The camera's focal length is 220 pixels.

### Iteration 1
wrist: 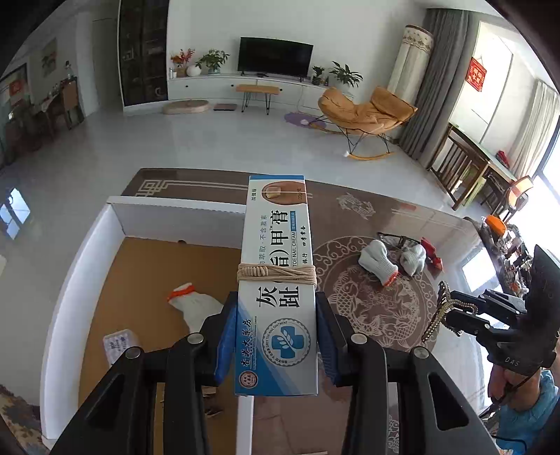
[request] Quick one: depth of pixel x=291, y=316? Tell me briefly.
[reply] Depth: 10.3 cm.
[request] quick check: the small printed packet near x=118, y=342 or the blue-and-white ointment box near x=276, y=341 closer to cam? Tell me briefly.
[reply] The blue-and-white ointment box sits closer.
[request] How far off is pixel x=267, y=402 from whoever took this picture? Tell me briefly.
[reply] 26.2 cm.

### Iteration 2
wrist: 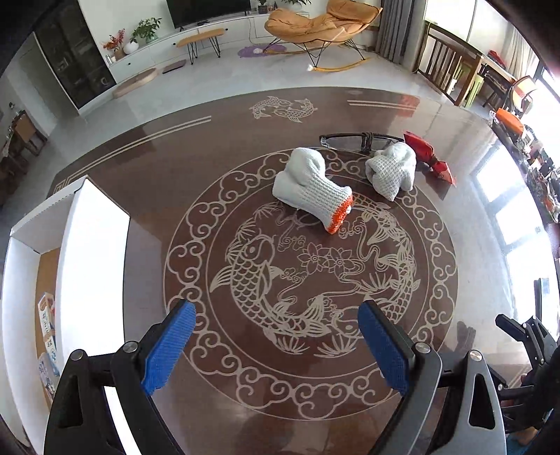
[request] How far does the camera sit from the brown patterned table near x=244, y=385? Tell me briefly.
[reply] It's roughly 17.6 cm from the lens.
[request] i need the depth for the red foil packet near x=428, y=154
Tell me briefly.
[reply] That's 23.9 cm.
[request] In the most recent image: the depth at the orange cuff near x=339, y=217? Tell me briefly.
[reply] Estimated at 20.7 cm.

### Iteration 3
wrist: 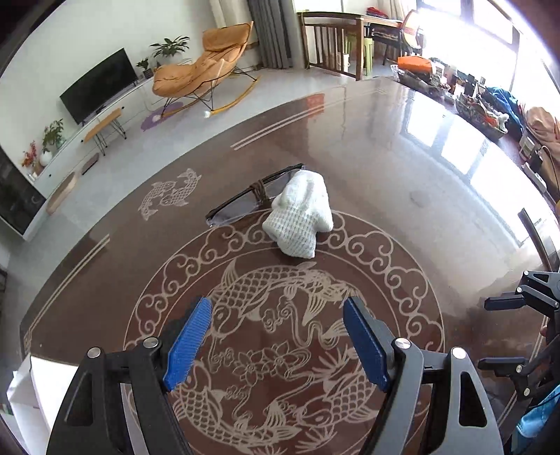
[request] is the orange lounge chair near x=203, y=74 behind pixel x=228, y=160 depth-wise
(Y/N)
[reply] Y
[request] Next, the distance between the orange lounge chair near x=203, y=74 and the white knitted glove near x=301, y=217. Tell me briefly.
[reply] They're about 144.8 cm apart.
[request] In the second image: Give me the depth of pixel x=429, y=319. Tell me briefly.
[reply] 18.4 cm, roughly.
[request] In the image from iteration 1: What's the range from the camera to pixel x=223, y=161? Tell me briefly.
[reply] Close to 153.3 cm.
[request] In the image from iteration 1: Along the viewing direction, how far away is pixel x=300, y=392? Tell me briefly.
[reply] Estimated at 8.3 cm.
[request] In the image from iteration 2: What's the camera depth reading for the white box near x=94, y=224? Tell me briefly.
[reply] It's roughly 17.8 cm from the lens.
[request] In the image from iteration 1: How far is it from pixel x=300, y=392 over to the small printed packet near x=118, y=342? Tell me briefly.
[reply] About 31.1 cm, straight-line.
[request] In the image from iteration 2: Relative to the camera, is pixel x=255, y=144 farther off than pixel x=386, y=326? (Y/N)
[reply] Y
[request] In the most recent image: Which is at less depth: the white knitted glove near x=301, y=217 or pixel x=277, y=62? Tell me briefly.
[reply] That's the white knitted glove near x=301, y=217.
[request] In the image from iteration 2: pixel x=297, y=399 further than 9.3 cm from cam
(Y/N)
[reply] Y
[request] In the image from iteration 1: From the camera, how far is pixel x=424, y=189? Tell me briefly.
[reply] The camera is 175.7 cm from pixel x=424, y=189.
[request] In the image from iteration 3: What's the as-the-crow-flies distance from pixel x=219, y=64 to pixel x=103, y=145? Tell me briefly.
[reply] It comes to 164.3 cm.
